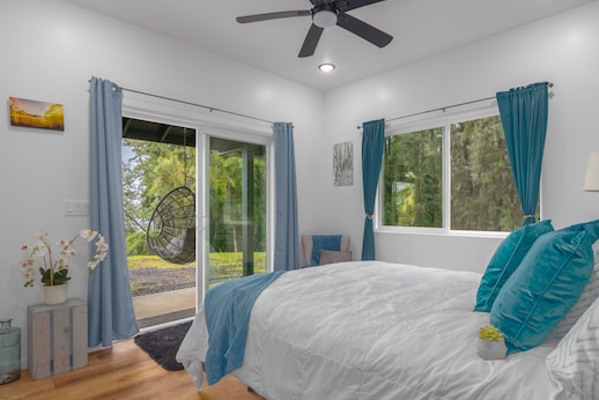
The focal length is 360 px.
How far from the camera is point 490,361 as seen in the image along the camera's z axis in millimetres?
1114

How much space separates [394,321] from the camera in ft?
4.93

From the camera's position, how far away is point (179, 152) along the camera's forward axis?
5813 millimetres

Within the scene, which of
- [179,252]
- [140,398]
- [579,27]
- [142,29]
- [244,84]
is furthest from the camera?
[179,252]

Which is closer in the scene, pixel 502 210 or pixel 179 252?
pixel 502 210

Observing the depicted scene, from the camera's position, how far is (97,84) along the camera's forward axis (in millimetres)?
3043

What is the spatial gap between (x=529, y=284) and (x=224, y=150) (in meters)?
3.41

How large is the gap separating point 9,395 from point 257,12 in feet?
10.6

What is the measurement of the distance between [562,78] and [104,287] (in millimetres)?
4082

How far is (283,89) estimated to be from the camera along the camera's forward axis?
4.47 metres

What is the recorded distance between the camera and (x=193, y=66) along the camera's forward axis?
12.2 feet

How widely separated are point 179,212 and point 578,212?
4545 millimetres

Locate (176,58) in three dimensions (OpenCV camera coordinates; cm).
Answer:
(-117, -135, 359)

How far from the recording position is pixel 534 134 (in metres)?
2.91

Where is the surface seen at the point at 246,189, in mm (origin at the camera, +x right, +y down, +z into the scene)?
(-609, -123, 4288)

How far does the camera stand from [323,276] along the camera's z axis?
239 cm

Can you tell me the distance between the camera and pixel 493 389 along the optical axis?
101 centimetres

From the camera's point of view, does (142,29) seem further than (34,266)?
Yes

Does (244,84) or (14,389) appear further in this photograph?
(244,84)

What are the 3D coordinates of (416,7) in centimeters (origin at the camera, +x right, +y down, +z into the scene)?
(95, -154, 290)

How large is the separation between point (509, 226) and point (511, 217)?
0.08m

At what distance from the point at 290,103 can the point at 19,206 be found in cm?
291

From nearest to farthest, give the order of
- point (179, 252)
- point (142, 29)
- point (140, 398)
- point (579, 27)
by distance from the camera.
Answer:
1. point (140, 398)
2. point (579, 27)
3. point (142, 29)
4. point (179, 252)
